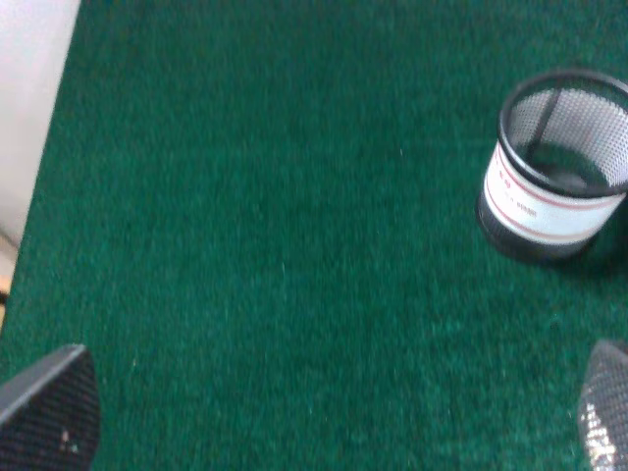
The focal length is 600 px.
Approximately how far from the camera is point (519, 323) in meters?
0.382

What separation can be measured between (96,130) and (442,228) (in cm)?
28.1

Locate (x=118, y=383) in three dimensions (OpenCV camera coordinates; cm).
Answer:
(-12.4, 9.5, 38.1)

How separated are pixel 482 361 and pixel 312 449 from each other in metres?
0.117

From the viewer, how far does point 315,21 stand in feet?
1.719

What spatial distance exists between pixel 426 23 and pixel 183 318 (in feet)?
1.052

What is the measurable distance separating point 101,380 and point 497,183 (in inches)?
10.92

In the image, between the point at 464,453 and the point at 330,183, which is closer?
the point at 464,453

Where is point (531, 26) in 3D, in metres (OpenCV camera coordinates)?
(0.182, -0.172, 0.504)

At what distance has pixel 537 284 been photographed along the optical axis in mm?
394

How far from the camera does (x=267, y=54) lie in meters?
0.508

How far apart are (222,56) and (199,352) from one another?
0.850 ft

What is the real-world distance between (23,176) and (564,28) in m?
0.782

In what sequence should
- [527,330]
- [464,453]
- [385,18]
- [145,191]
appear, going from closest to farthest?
[464,453]
[527,330]
[145,191]
[385,18]

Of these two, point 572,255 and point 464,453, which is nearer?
point 464,453

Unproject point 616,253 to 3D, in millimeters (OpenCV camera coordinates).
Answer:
(202, 14, 401)

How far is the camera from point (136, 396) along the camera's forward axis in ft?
1.235

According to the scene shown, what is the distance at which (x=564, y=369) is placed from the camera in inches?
14.45

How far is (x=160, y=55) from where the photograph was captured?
0.516 m

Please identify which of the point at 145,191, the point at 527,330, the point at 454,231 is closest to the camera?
the point at 527,330

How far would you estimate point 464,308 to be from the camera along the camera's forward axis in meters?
0.389

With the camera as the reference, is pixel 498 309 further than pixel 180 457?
Yes

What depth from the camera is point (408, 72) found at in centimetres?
48.8
